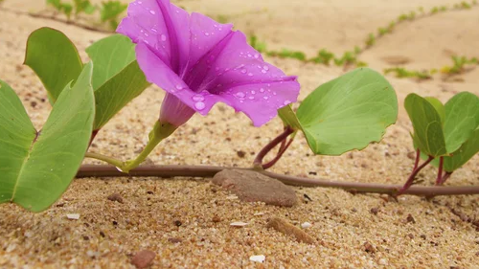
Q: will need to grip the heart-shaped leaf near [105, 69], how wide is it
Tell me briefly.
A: 4.1 cm wide.
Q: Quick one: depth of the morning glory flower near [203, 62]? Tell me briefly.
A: Roughly 23.7 cm.
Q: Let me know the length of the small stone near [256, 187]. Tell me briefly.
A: Approximately 3.1 cm.
